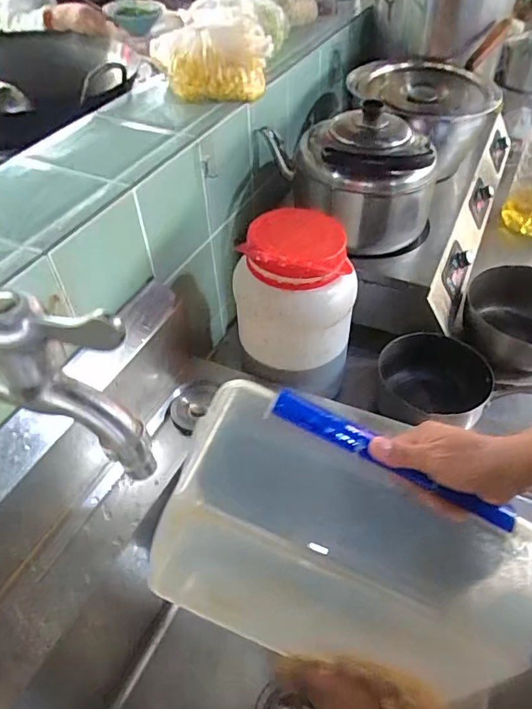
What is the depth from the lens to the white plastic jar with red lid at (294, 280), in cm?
70.6
